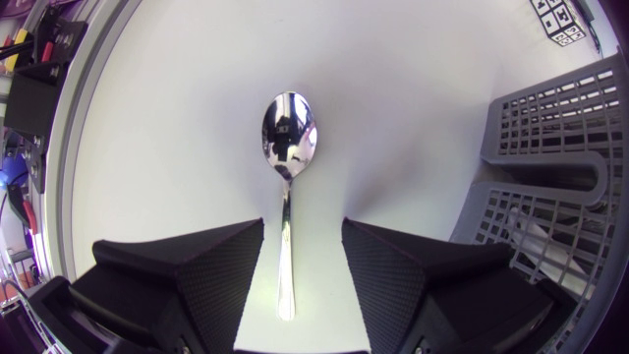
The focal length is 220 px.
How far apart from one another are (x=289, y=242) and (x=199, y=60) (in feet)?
0.414

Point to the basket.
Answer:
[550,147]

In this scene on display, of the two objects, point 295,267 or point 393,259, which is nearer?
point 393,259

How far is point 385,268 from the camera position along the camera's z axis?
0.067 m

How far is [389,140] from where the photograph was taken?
0.118 m

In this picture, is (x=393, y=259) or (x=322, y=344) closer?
(x=393, y=259)

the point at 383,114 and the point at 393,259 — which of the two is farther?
the point at 383,114

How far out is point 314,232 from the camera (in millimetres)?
121

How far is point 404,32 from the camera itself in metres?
0.116

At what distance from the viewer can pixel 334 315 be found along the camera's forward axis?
4.80 inches

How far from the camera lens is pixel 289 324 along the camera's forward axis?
0.405ft

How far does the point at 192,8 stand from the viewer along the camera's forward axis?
12.0 cm

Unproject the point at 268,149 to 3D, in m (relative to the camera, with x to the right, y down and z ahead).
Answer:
(-0.020, -0.009, 0.124)

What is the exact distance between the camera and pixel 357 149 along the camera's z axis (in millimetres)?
119

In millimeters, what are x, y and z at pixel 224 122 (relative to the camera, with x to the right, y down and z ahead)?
(-47, -25, 121)

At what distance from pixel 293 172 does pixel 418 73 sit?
9.7cm

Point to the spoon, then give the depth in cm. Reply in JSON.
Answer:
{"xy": [290, 133], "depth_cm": 12.1}

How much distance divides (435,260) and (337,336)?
121 mm

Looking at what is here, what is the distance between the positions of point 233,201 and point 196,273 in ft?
0.227
